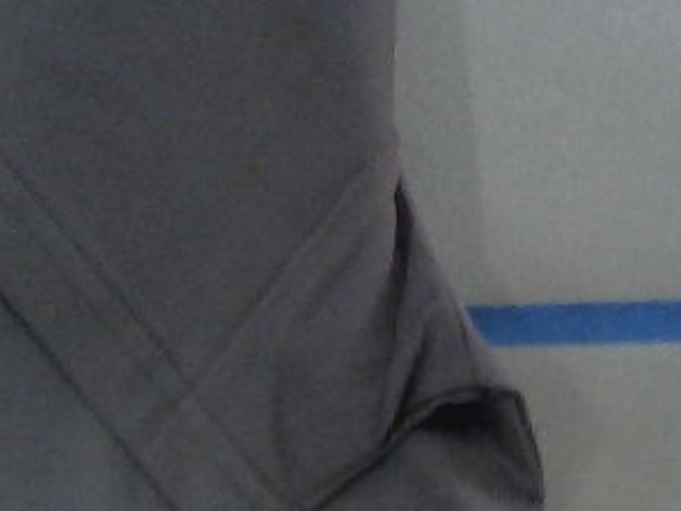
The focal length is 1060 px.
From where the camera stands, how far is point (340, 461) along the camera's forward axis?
24.4 centimetres

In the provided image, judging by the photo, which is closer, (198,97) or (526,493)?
(526,493)

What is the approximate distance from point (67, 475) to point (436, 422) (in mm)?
91

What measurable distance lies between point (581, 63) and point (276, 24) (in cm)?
7.3

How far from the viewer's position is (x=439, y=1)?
25.8cm

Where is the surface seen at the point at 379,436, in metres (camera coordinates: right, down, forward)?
(0.009, 0.042, 0.243)

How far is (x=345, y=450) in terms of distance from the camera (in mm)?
244

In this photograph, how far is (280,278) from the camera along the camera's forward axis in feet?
0.828

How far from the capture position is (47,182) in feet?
0.877

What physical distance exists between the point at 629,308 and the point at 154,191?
0.116 meters

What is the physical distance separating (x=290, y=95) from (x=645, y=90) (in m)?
0.083

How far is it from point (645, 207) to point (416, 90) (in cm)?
6.1

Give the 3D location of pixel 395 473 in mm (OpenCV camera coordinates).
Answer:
(13, 51, 244)

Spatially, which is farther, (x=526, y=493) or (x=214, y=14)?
(x=214, y=14)

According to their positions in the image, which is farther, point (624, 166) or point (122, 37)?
point (122, 37)

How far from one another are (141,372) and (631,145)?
12.8 cm

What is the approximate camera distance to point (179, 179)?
260 millimetres

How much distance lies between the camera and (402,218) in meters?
0.249

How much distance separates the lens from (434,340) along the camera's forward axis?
23.6 cm

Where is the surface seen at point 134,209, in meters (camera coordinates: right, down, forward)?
(-0.050, -0.011, 0.262)

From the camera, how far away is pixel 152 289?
259 millimetres
